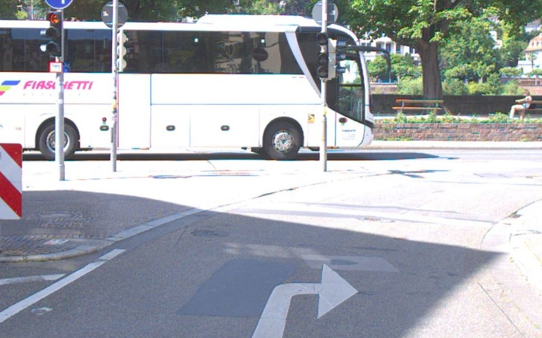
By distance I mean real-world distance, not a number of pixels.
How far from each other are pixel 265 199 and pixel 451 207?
3.15 metres

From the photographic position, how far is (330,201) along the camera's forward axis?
1558 cm

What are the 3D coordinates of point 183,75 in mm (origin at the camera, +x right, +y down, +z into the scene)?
(-2352, -2381, 23887)

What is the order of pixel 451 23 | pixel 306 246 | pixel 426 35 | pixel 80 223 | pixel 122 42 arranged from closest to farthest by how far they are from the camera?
pixel 306 246 < pixel 80 223 < pixel 122 42 < pixel 426 35 < pixel 451 23

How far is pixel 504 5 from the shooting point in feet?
145

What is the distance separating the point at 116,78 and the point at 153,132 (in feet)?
13.4

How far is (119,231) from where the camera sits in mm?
11197

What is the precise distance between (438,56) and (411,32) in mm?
2024

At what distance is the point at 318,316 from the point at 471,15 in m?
32.9

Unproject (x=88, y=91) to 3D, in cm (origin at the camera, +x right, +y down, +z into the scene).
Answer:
(-481, -195, 2339)

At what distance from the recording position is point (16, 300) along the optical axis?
7.29 meters

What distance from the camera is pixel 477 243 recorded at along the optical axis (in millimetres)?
11552

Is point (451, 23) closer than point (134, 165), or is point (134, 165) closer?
point (134, 165)

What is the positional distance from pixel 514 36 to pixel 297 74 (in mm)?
18946

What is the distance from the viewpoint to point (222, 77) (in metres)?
24.1

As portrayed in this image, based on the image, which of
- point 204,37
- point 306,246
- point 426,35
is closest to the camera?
point 306,246

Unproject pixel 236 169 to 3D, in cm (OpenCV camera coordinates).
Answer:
(-83, 2, 2167)

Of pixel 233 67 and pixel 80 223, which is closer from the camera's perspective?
pixel 80 223

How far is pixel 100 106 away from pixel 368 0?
1995 cm

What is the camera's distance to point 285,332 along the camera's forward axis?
21.8 ft

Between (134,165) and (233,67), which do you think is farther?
(233,67)

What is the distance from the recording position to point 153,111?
23812 millimetres

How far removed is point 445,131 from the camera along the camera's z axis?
35537 mm
